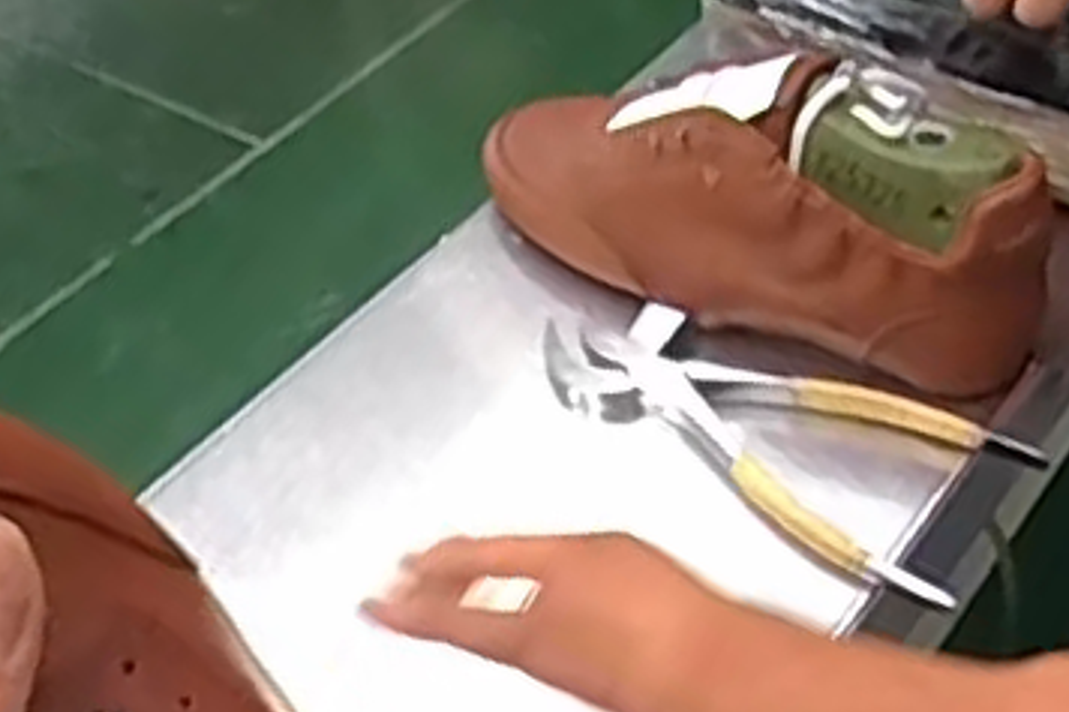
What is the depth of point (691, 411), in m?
0.60
